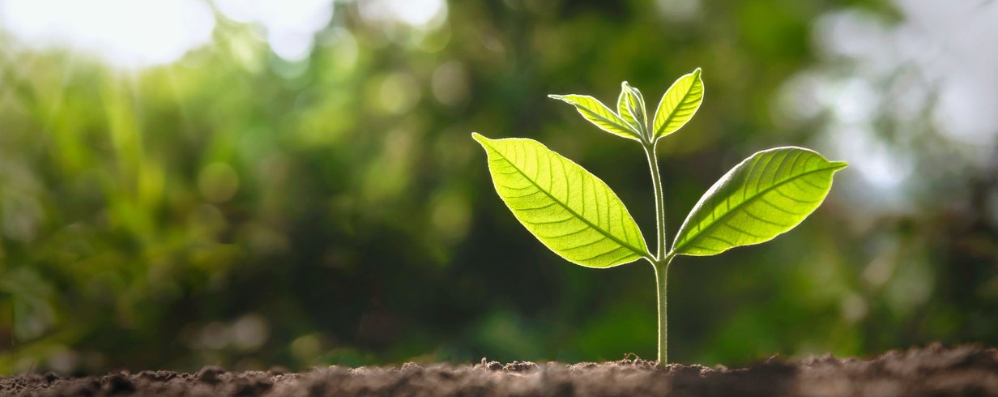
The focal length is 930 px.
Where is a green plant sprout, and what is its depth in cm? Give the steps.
Position in the image: (607, 218)
Endpoints: (496, 188), (822, 197)
Apparent size = √((822 − 496)² + (197 − 188)²) = 326 px
True size ≈ 10.2 cm
Distance from the camera = focal length × true size / apparent size = 930 × 10.2 / 326 = 29.1 cm
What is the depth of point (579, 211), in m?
0.293
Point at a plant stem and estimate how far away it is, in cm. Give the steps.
Position in the image: (659, 254)
Endpoints: (654, 143), (666, 362)
Apparent size = √((666 − 654)² + (362 − 143)²) = 219 px
True size ≈ 7.0 cm
Distance from the camera = focal length × true size / apparent size = 930 × 7.0 / 219 = 29.7 cm
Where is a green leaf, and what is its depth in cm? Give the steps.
Position in the image: (757, 201)
Endpoints: (672, 249), (844, 163)
Apparent size = √((844 − 672)² + (249 − 163)²) = 192 px
True size ≈ 5.9 cm
Distance from the camera = focal length × true size / apparent size = 930 × 5.9 / 192 = 28.6 cm
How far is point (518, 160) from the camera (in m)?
0.289
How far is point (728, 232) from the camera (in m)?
0.288
